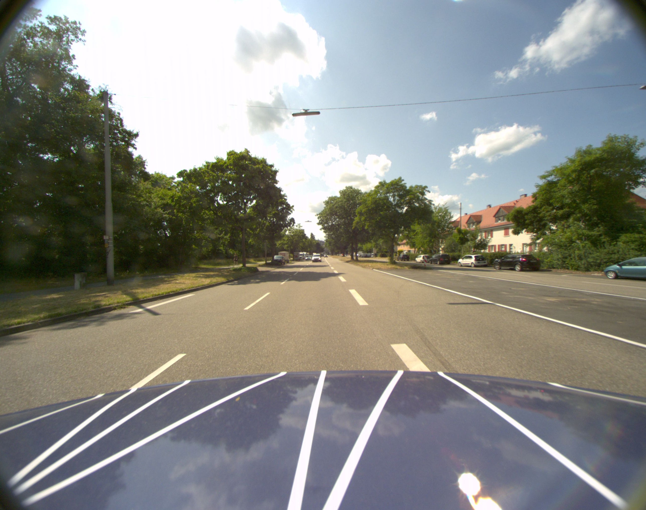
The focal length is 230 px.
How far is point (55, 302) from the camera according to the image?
7984mm

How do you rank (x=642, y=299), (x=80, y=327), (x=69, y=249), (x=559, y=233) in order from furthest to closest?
1. (x=559, y=233)
2. (x=69, y=249)
3. (x=642, y=299)
4. (x=80, y=327)

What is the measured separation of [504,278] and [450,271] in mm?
5918

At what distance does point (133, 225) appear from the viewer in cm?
1602

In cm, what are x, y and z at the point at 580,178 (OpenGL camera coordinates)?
(1951, 601, -1731)

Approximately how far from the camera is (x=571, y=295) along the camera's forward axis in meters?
8.29

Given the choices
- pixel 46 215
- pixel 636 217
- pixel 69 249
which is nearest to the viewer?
pixel 46 215

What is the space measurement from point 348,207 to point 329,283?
27108mm

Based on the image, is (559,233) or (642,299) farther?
(559,233)

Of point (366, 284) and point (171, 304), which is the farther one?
point (366, 284)

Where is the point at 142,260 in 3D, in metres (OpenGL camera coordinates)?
(-16.76, -0.28, -20.95)

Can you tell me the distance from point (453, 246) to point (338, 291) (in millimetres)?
35908

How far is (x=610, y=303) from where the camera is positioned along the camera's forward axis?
6.95 m

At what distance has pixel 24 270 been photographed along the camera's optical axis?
1478 cm

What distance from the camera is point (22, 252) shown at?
12284 mm

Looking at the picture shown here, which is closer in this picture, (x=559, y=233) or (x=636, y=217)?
(x=636, y=217)

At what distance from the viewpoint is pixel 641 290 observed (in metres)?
9.59

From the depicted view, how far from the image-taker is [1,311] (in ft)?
22.3

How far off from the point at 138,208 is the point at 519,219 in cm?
3498

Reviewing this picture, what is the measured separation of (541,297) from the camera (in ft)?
25.5

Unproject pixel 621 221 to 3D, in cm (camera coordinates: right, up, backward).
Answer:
(2148, 262, -1640)

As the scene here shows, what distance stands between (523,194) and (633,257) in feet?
107

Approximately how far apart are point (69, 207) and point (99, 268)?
568cm
